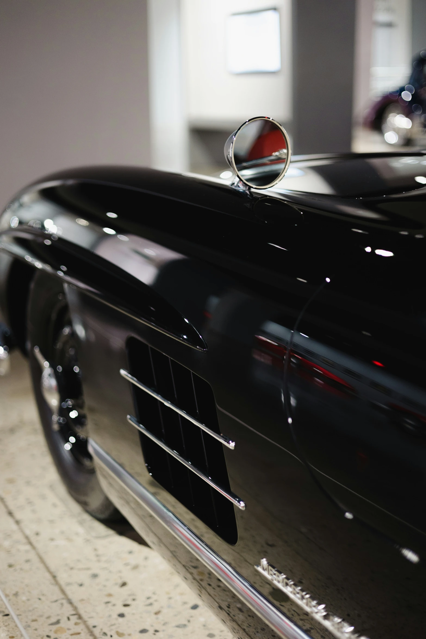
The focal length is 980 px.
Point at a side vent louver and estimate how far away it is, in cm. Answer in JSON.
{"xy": [181, 437], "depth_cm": 160.3}
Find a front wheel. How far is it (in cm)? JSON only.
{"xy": [63, 395], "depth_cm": 212.2}
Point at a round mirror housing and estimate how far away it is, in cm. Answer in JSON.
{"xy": [258, 152], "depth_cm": 182.3}
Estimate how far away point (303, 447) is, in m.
1.298
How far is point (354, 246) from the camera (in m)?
1.353
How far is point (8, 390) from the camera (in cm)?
303.8
